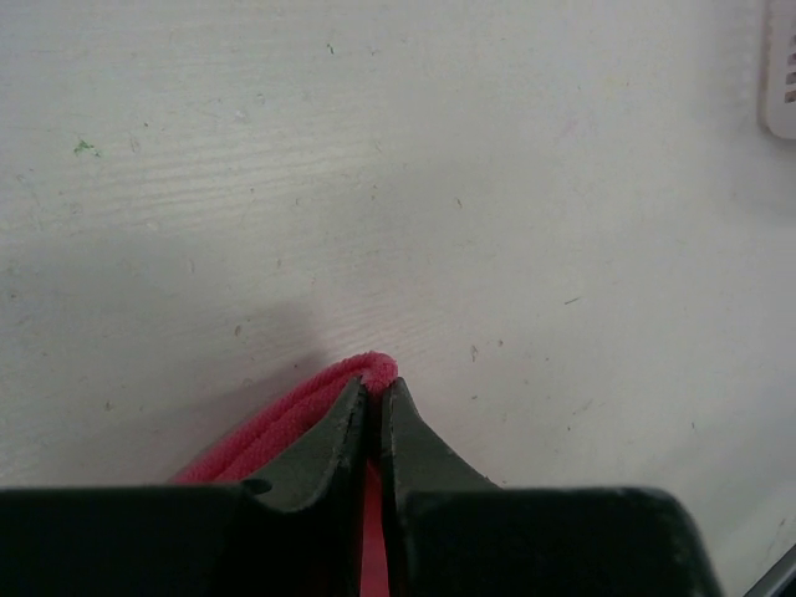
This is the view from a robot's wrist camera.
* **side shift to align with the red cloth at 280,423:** Left by 3.2 cm.
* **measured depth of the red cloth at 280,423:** 15.6 cm.
